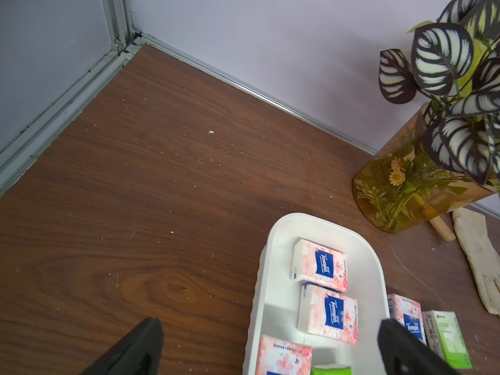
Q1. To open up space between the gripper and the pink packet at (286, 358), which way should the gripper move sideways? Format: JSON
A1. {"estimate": "left"}

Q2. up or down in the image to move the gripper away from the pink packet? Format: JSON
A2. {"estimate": "up"}

